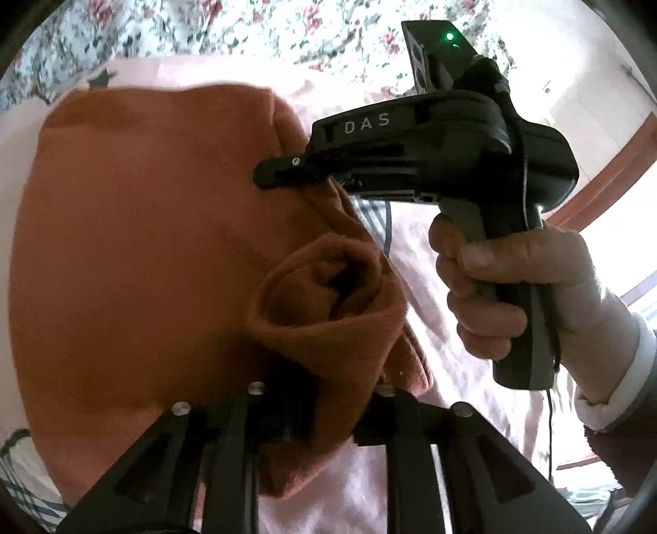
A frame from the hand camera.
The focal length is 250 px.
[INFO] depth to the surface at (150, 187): 4.5 in
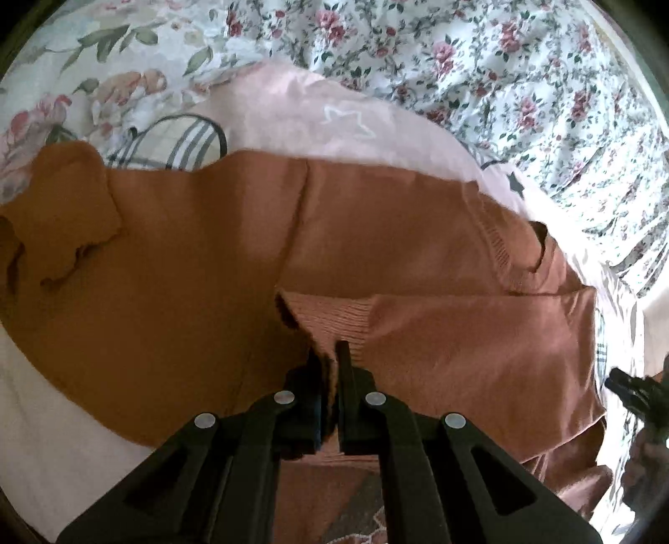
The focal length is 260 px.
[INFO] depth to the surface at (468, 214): 7.9 in
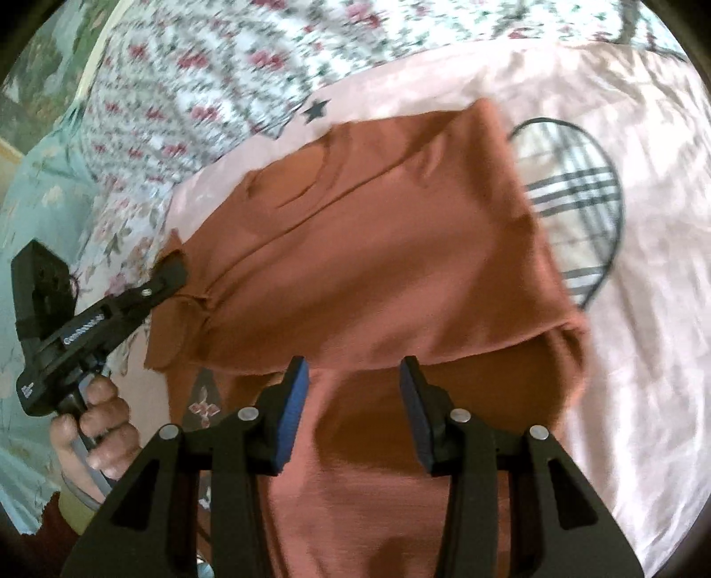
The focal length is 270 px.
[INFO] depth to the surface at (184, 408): 11.5 in
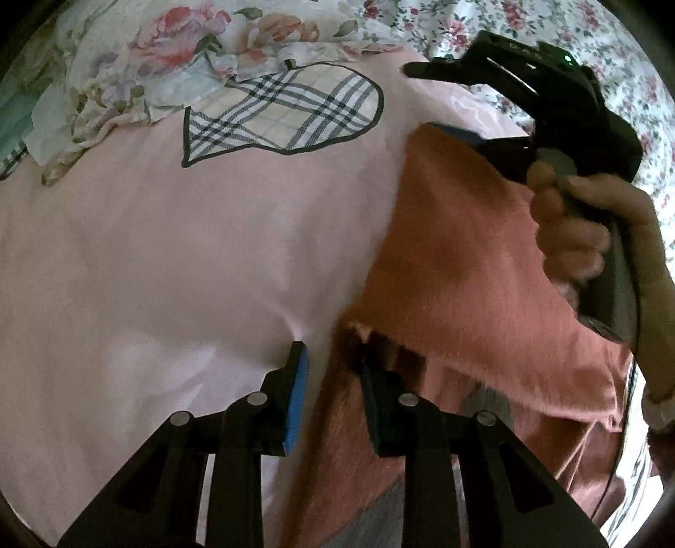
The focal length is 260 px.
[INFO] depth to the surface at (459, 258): 5.6 in
